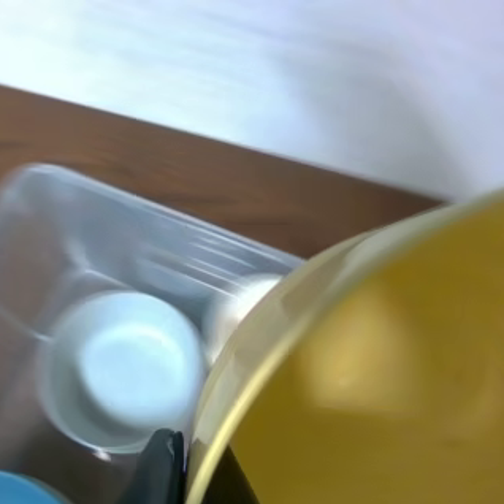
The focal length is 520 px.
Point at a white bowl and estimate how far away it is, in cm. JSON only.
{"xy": [121, 378], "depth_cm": 42.4}
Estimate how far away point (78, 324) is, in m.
0.427
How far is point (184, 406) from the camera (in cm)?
41.0
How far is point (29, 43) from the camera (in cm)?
49.9
